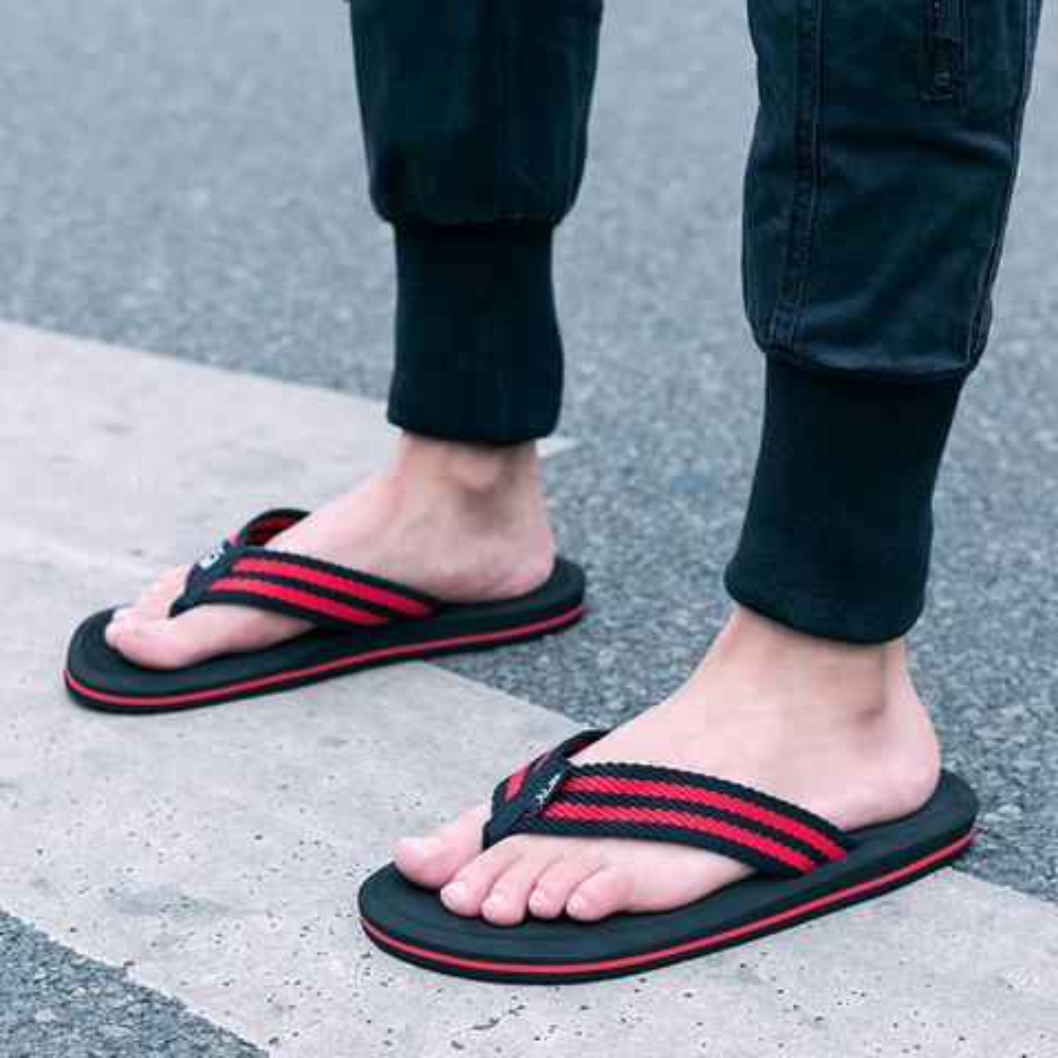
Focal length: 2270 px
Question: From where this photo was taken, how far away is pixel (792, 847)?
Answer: 96.2 centimeters

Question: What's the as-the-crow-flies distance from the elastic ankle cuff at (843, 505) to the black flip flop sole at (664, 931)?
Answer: 19.1 centimeters

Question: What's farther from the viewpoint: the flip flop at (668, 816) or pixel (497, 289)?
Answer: Pixel (497, 289)

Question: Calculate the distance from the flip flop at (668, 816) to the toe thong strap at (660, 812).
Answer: 0.4 centimeters

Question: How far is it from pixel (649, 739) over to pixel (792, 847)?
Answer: 7.7 centimeters

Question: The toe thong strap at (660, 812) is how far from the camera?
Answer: 95.6 centimeters

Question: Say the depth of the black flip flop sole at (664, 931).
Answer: 93.4 centimeters

